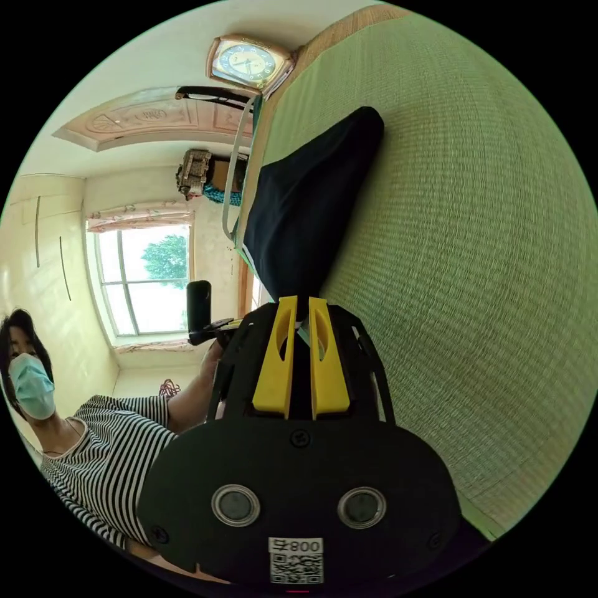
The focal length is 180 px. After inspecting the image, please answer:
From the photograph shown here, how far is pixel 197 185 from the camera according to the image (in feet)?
4.873

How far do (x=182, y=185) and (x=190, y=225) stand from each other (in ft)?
3.045

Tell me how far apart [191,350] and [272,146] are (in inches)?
156.64

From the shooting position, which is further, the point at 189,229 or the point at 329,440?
the point at 189,229

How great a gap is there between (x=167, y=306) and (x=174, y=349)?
95.1cm

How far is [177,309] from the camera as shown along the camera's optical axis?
2.967m

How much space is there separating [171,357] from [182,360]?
10.79 inches

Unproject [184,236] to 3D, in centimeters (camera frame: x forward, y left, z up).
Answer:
(239.1, 193.8, 110.4)

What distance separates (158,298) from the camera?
2687 millimetres

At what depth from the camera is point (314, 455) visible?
3.9 cm

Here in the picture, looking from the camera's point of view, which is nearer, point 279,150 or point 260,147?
point 279,150

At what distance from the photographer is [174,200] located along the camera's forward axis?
1.953 m

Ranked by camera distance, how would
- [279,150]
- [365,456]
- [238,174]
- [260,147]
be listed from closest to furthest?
[365,456] < [279,150] < [260,147] < [238,174]

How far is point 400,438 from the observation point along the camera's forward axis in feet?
0.136

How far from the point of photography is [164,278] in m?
2.585

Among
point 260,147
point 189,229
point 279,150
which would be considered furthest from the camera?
point 189,229

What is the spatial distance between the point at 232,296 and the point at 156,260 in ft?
5.208

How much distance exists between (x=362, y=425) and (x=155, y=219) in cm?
316.7

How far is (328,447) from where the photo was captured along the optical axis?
0.136ft

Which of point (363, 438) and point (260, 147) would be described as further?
point (260, 147)

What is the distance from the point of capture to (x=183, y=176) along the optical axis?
1.357m

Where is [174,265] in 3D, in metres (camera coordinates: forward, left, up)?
(2.559, 2.249, 0.663)

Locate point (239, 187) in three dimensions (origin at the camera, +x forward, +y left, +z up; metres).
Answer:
(1.789, 0.766, 1.407)
